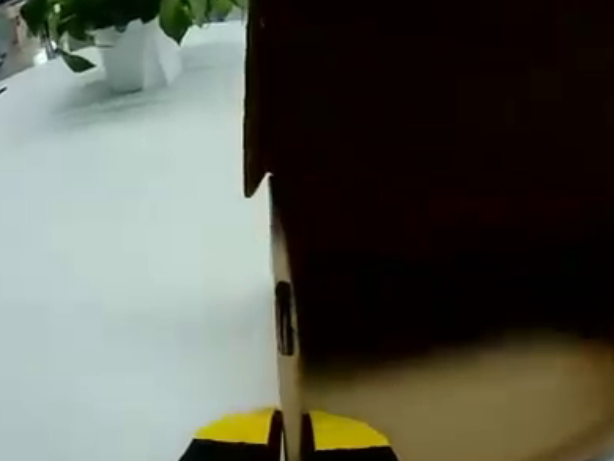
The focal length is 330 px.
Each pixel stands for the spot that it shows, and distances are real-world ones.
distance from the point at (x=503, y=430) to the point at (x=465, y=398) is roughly 3 centimeters
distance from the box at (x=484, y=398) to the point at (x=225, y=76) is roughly 54 centimeters
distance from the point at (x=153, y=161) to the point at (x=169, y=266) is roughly 15 centimeters
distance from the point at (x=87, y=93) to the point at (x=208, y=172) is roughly 42 centimeters
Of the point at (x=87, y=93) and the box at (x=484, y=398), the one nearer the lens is the box at (x=484, y=398).
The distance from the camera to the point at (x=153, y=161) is 32 centimeters.
